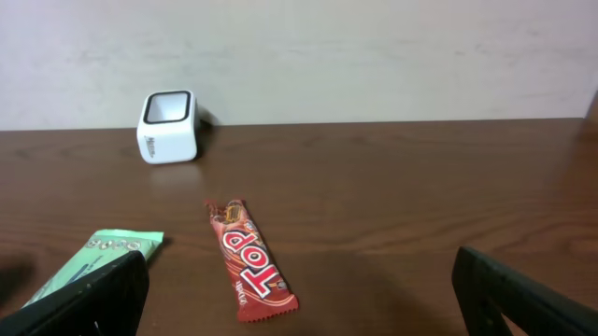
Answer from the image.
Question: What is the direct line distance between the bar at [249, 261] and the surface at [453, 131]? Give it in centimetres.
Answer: 45.5 cm

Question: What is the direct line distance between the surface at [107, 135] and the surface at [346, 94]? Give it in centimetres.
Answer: 47.7 cm

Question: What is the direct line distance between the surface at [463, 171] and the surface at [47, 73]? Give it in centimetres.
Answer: 76.0 cm

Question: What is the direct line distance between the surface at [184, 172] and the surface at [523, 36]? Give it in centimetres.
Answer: 61.8 cm

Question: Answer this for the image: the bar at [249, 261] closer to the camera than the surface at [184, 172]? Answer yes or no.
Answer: yes

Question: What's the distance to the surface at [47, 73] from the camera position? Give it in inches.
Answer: 22.7 in

